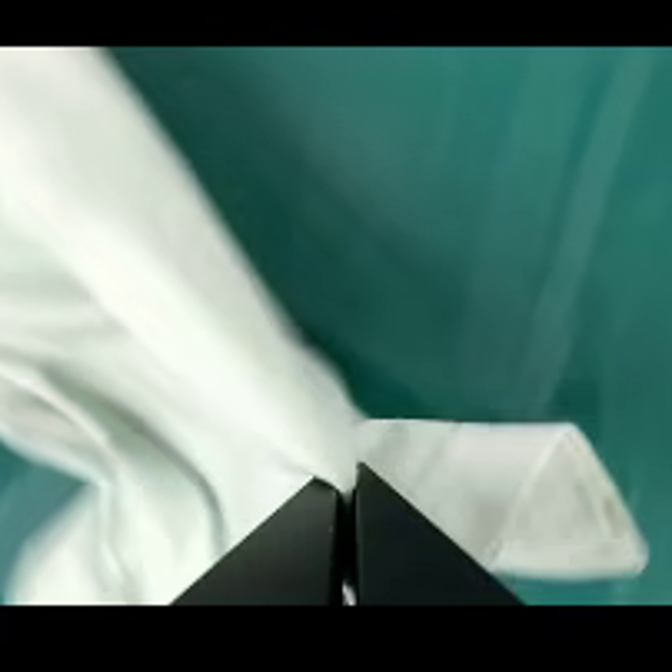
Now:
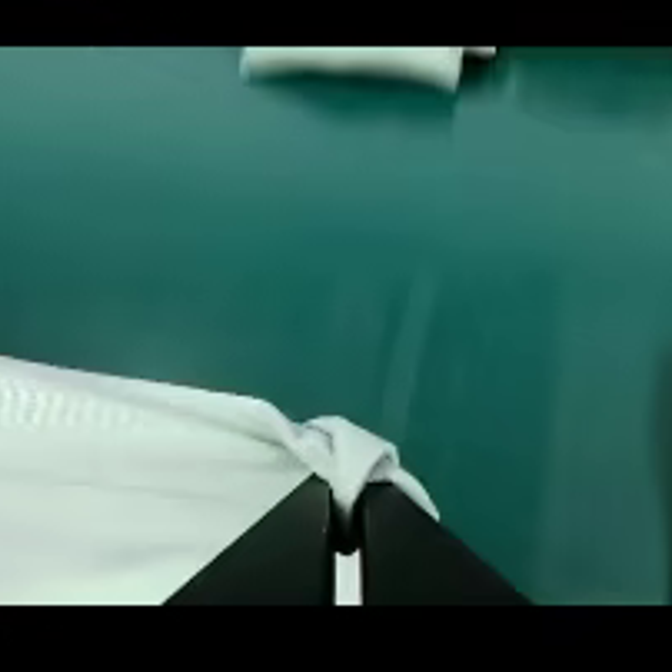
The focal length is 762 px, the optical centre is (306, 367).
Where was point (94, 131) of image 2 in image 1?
out of view
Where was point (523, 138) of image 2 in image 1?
out of view
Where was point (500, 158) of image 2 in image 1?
out of view
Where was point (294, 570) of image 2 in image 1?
on the gripper
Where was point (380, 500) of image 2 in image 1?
on the gripper
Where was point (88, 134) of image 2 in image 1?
out of view
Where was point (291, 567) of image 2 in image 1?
on the gripper
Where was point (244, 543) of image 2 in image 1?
on the gripper
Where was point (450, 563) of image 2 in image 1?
on the gripper
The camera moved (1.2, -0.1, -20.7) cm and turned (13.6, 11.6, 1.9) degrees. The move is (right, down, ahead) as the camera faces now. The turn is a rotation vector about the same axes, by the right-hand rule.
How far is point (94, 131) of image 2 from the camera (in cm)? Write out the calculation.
Match in image 1: out of view, so can't triangulate
Estimated depth ≈ 56.0 cm
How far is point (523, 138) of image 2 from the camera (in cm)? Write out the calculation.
Match in image 1: out of view, so can't triangulate
Estimated depth ≈ 56.9 cm
